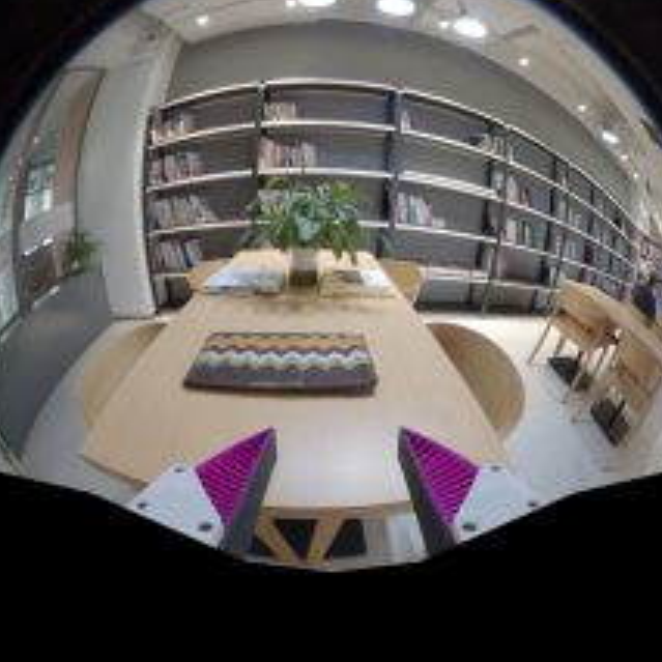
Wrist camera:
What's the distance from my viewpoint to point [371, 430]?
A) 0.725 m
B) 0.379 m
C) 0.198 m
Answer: B) 0.379 m
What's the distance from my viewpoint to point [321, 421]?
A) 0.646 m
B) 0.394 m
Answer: B) 0.394 m
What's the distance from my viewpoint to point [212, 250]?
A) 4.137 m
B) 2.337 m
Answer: B) 2.337 m
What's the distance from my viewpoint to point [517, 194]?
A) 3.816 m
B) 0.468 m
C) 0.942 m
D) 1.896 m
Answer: D) 1.896 m
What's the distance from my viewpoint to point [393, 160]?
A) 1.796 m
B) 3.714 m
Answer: A) 1.796 m
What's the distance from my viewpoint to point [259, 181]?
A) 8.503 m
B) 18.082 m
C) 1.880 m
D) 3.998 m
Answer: C) 1.880 m
